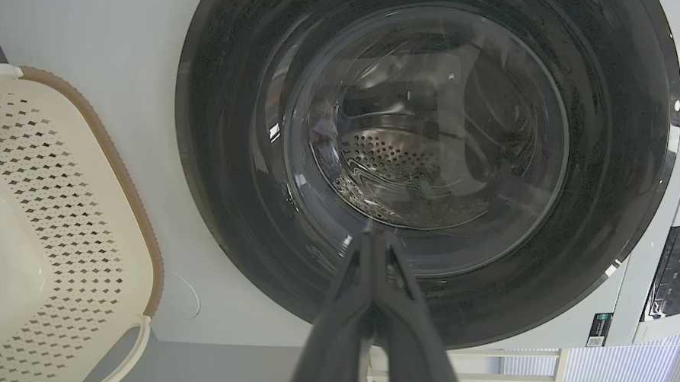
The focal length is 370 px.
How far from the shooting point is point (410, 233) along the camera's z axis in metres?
0.45

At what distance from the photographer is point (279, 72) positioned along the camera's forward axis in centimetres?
34.0

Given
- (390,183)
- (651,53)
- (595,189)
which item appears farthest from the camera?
(390,183)

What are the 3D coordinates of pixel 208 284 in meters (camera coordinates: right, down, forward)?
(-0.173, 0.124, 0.520)

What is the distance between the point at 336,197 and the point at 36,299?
0.36 metres

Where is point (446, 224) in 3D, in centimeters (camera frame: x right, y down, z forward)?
(12.3, 3.9, 42.6)

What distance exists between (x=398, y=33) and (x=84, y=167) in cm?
35.0

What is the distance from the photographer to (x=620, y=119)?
284 mm

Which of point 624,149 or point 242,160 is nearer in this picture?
point 624,149

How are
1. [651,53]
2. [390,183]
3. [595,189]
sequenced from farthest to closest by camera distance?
[390,183]
[595,189]
[651,53]

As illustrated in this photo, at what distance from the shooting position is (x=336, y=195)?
0.44m

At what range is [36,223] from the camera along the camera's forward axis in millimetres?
449

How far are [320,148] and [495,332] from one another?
0.929ft

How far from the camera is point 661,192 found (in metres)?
0.29

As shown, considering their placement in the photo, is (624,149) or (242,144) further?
(242,144)

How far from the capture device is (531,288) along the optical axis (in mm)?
381

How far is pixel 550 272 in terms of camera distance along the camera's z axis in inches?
14.49

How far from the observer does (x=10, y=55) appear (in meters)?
0.40

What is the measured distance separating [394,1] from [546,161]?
210 millimetres

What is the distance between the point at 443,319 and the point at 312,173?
0.728 feet

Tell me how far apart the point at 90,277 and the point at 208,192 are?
20.2 centimetres

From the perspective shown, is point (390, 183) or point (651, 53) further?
point (390, 183)

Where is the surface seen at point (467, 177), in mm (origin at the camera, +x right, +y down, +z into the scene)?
(138, -14, 395)
